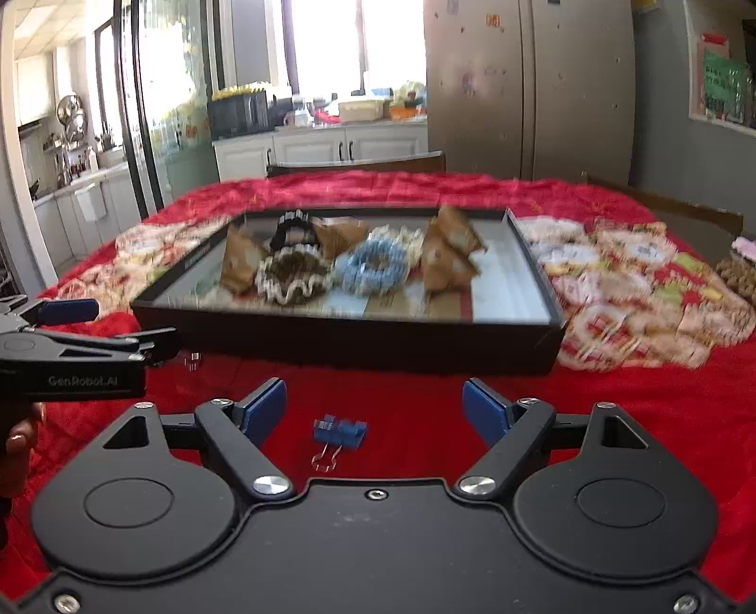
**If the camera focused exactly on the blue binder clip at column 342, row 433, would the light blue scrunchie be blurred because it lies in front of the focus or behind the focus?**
Behind the focus

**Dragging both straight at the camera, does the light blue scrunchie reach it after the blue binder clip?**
Yes

